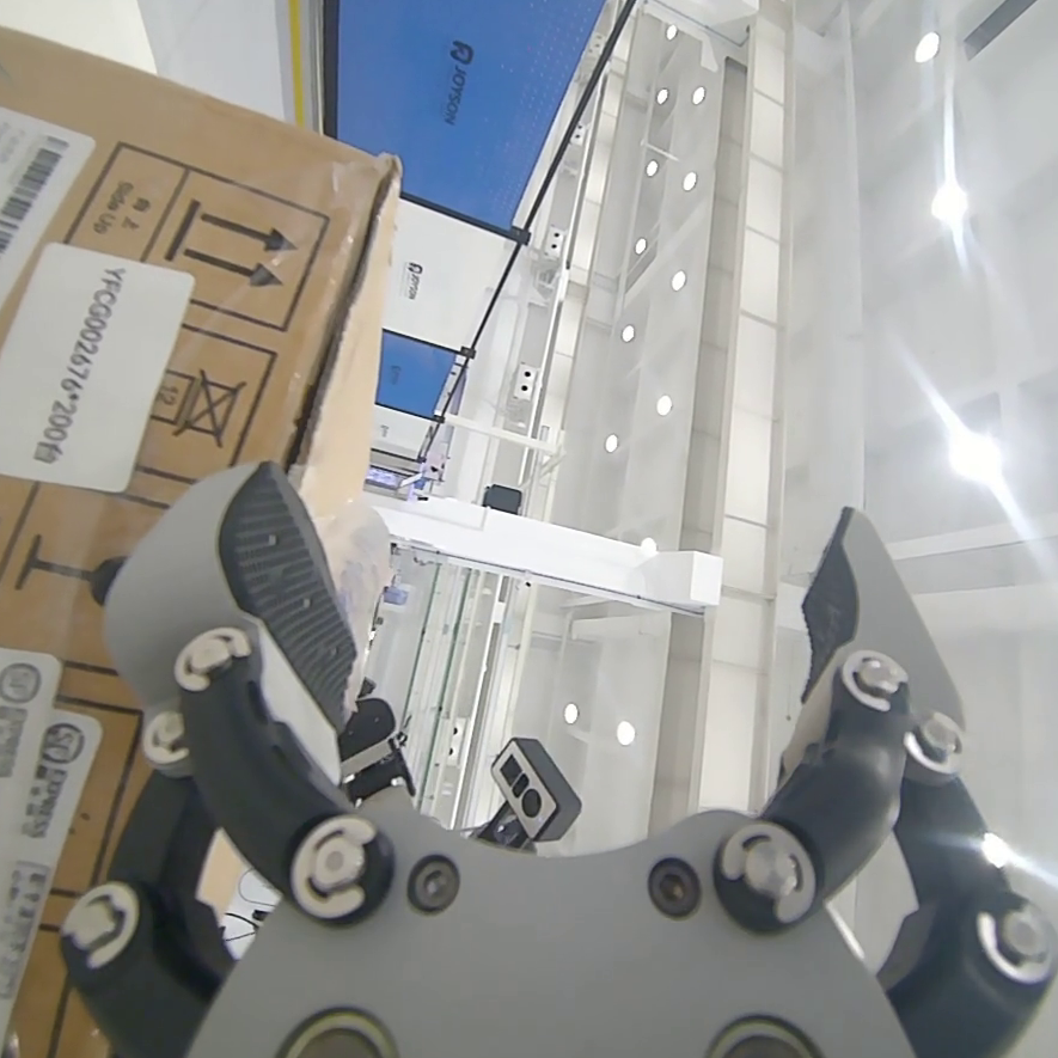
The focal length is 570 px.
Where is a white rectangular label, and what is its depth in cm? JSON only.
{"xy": [72, 392], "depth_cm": 10.6}
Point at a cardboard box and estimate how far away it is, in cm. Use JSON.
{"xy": [205, 187], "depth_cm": 12.3}
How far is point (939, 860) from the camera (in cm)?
6.8
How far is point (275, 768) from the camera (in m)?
0.069
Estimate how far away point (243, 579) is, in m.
0.087
